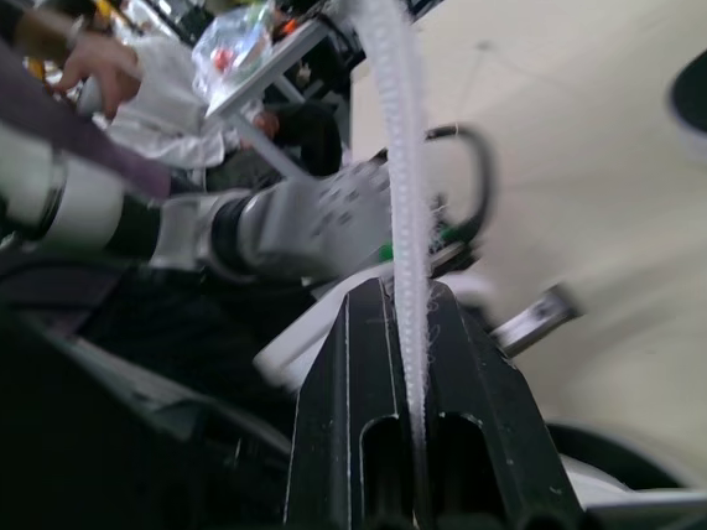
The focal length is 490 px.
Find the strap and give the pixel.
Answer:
[393, 145]

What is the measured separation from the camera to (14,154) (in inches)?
11.33

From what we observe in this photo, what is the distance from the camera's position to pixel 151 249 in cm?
34.5

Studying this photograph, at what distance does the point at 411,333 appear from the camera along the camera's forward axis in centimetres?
6.7

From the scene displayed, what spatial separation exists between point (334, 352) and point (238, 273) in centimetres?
27.0

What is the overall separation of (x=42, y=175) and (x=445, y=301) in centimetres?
30.3

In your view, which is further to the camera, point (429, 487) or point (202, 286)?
point (202, 286)

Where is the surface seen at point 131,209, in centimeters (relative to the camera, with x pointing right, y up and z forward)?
(-15.3, 3.8, 33.1)

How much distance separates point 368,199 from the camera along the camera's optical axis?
0.27 m

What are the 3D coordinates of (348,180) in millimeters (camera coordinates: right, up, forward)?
(-3, 48, 273)

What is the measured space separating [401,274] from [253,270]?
261 mm

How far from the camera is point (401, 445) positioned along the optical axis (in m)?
0.06

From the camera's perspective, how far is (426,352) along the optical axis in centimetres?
6.7

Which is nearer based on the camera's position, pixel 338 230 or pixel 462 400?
pixel 462 400

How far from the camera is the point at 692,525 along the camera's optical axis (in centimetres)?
5.0

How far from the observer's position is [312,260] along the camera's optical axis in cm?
28.1

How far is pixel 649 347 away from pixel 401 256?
207mm

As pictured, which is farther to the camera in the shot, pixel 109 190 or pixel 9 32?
pixel 9 32
